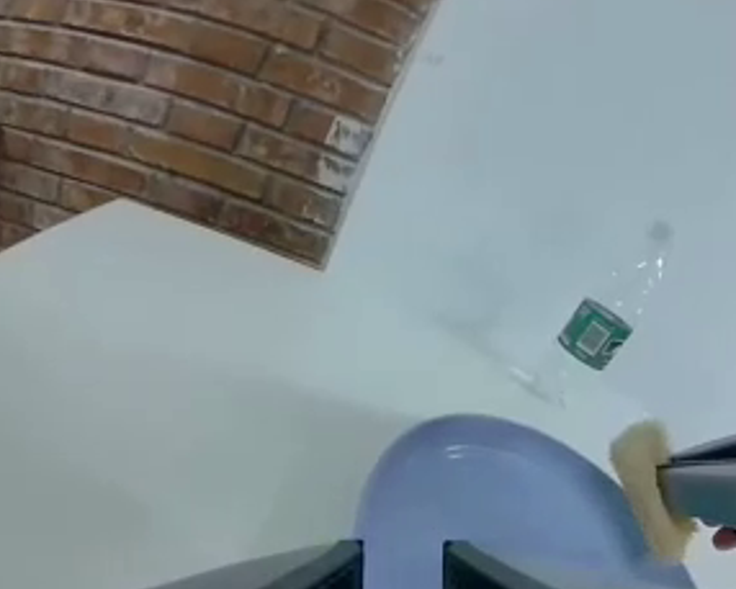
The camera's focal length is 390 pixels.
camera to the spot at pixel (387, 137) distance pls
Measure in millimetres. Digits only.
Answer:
407
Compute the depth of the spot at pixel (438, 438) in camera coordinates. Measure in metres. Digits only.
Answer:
0.230
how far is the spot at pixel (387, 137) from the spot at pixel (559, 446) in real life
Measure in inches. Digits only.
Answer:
13.4
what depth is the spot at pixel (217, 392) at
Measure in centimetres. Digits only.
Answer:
23.3
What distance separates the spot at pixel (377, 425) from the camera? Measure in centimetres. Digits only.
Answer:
26.5
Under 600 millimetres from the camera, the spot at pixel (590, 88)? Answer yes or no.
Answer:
yes
